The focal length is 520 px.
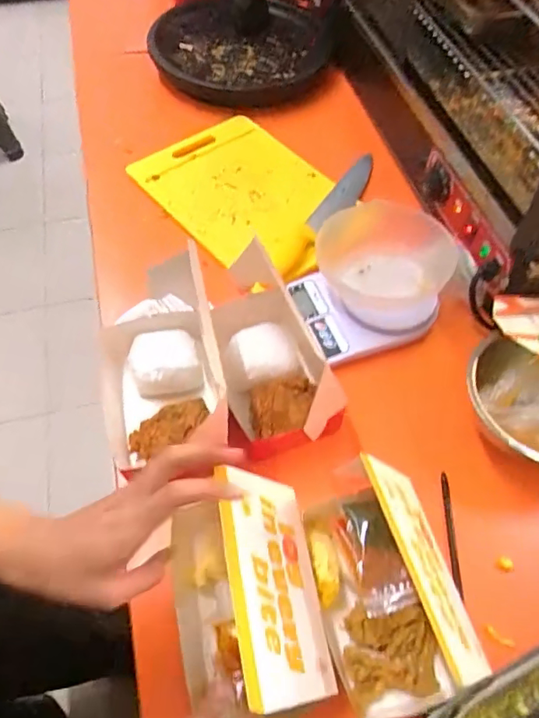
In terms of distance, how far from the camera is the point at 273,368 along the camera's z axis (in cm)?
60.1

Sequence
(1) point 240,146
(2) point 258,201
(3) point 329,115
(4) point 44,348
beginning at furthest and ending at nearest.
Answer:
1. (4) point 44,348
2. (3) point 329,115
3. (1) point 240,146
4. (2) point 258,201

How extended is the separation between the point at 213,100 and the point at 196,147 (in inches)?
8.34

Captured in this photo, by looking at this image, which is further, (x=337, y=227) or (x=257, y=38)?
(x=257, y=38)

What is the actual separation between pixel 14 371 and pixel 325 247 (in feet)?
5.591

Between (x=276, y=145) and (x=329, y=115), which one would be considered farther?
(x=329, y=115)

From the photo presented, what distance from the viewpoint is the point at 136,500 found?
1.176 ft

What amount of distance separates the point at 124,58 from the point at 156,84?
0.140 metres

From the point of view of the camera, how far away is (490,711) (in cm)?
44.3

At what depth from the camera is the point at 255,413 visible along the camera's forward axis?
0.587 m

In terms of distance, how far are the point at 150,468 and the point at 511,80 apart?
2.469 ft

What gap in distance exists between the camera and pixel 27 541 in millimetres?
357

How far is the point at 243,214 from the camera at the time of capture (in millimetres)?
810

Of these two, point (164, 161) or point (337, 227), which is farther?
point (164, 161)

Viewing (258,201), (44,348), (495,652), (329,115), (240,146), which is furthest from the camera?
(44,348)

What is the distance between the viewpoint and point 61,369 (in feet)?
6.523

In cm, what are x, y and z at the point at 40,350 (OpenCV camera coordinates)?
(-89.4, -3.2, 201.8)

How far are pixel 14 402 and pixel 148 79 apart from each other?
1.410 m

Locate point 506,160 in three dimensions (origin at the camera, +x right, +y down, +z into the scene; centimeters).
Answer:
(30.8, -25.7, 67.2)

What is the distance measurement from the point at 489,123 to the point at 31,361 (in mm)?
1828

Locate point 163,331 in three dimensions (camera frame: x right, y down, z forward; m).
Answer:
(-0.131, -0.034, 0.641)

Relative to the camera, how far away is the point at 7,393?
80.57 inches

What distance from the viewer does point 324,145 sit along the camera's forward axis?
1.102 meters
